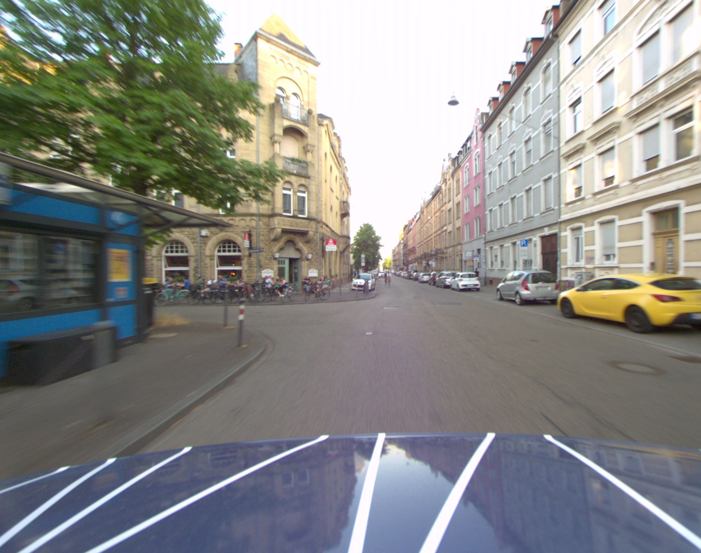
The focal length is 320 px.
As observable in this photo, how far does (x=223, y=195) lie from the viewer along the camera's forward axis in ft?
31.3

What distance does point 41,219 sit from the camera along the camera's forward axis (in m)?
5.18

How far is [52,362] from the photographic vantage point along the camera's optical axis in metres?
4.67

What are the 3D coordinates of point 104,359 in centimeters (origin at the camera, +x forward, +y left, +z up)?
(550, 379, -129)

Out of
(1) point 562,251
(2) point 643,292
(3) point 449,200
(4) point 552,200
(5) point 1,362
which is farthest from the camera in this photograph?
(3) point 449,200

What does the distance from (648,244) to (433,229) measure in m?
51.7

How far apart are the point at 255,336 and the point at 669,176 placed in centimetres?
1528

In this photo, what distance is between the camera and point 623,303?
7611 mm

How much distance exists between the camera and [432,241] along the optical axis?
6505 cm

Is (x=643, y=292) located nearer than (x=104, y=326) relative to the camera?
No

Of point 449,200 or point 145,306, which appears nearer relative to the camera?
point 145,306

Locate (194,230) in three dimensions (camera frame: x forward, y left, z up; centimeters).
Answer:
(798, 359, 110)

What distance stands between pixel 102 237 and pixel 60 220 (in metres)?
0.57

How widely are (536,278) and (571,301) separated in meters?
3.77

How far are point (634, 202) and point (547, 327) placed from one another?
26.3 feet

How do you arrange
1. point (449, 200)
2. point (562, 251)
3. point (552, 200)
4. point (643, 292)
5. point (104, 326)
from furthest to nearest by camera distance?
point (449, 200), point (552, 200), point (562, 251), point (643, 292), point (104, 326)

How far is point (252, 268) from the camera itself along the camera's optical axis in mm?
21694

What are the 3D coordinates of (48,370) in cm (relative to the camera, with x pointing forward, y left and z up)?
(461, 385, -121)

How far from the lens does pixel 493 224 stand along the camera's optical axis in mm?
28824

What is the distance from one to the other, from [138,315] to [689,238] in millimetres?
16293

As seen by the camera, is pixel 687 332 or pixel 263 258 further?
pixel 263 258

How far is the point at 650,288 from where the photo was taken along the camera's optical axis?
7140 millimetres

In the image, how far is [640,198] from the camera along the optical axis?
11790 mm
